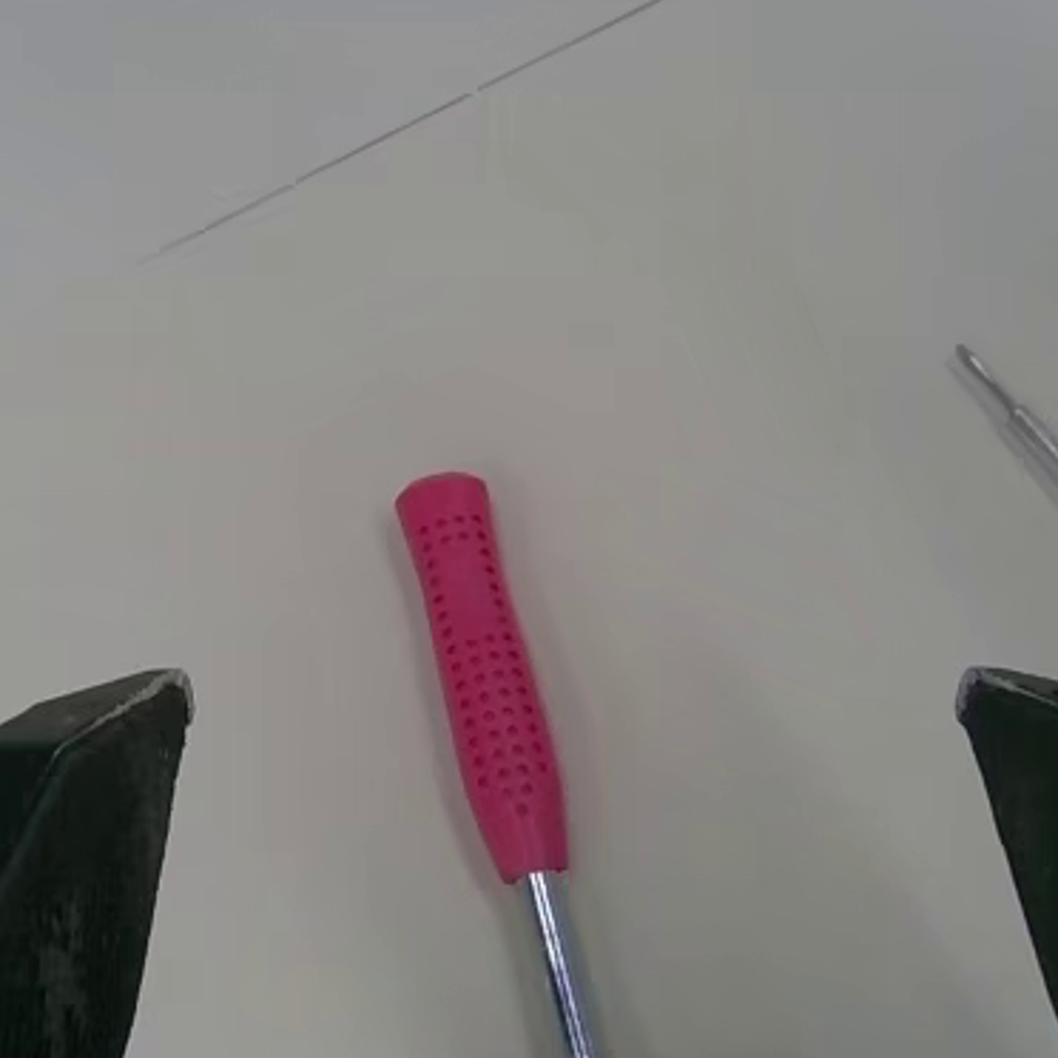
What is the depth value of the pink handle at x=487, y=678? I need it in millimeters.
258 millimeters
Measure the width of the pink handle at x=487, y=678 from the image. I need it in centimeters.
2.1 centimeters
